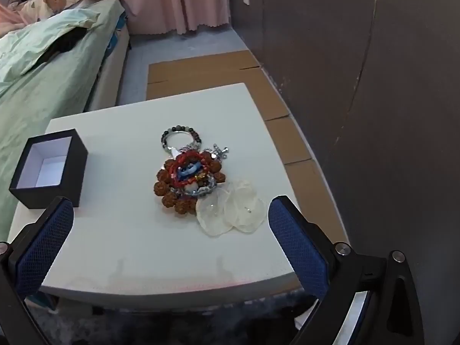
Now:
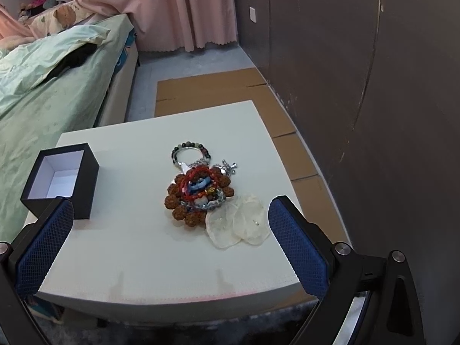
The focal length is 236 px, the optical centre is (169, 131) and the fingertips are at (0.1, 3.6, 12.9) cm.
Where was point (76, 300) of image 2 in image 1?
[73, 291]
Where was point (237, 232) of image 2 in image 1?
[229, 219]
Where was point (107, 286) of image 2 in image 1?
[105, 276]
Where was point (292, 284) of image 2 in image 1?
[287, 273]
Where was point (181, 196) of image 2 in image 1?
[171, 182]
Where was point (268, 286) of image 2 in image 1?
[264, 276]
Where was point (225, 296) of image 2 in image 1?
[222, 285]
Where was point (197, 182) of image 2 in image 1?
[187, 167]
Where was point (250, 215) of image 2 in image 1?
[242, 201]
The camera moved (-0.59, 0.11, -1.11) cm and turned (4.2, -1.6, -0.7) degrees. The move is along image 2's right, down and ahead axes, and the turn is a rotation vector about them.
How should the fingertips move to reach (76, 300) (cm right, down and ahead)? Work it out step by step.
Match in image 1: (73, 291)
Lens distortion: too large to triangulate
Depth ≈ 23.4 cm
Right of the camera ≈ -12.3 cm
Down from the camera ≈ 22.4 cm
Offset = (right, down, depth) - fingertips = (-12.3, 22.4, 23.4) - (0.1, 3.6, 12.9) = (-12.4, 18.8, 10.5) cm
Between the fingers? no
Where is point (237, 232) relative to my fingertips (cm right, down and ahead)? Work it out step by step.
Match in image 1: (229, 219)
Lens distortion: too large to triangulate
Depth ≈ 26.3 cm
Right of the camera ≈ 8.3 cm
Down from the camera ≈ 12.4 cm
Offset = (right, down, depth) - fingertips = (8.3, 12.4, 26.3) - (0.1, 3.6, 12.9) = (8.2, 8.8, 13.4) cm
Between the fingers? no
